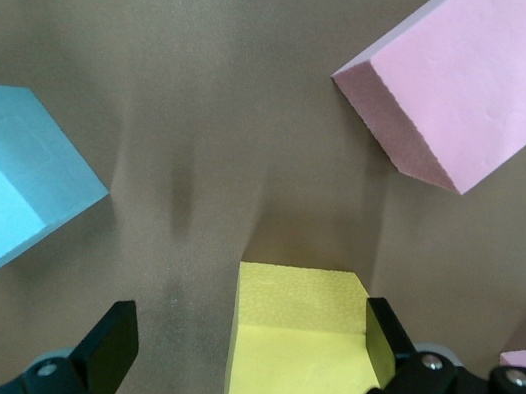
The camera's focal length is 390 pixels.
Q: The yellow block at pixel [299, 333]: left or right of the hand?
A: right
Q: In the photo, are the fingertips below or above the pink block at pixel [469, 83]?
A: below
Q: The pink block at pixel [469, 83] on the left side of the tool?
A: nope
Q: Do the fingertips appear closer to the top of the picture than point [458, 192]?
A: nope
